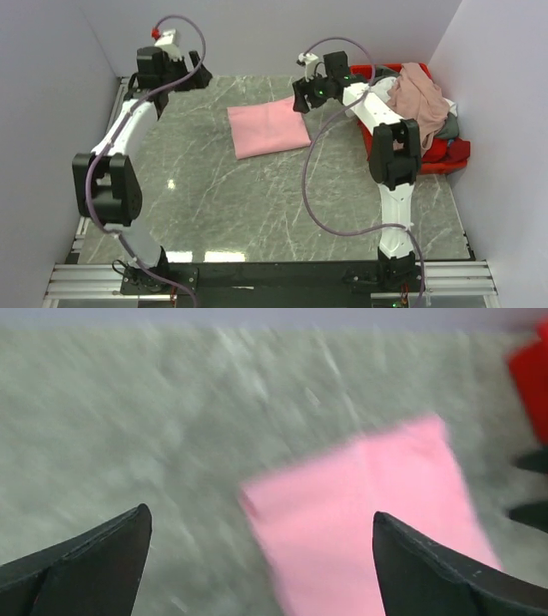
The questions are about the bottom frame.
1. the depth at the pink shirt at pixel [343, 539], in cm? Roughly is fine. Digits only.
40
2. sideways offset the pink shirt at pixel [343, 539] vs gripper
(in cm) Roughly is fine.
7 right
